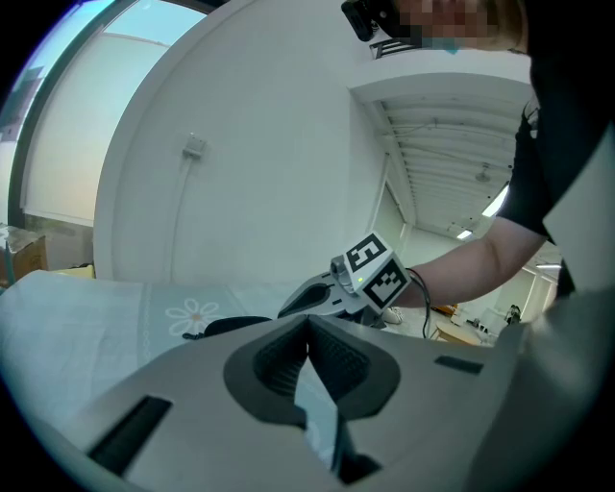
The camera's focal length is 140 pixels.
Estimate how far from the lens the surface at 308,195 is. Use millimeters. 943
distance from the surface at 308,195 to the case at pixel 235,325? Use millimeters. 858
Which has the larger depth value, the surface at 186,171 or the surface at 303,218? surface at 303,218
So how far away from us is the surface at 181,253 in this picture? Use millimeters. 529
Measure the surface at 181,253 to the surface at 303,218, straight line. Use millimeters. 724
From the camera, how far is the surface at 361,235? Use millimeters. 1694
whether the surface at 289,301 is farther from the viewer than the case at pixel 235,325 No.
How far is the surface at 184,274 from me, looking through this camera? Use millimeters. 559
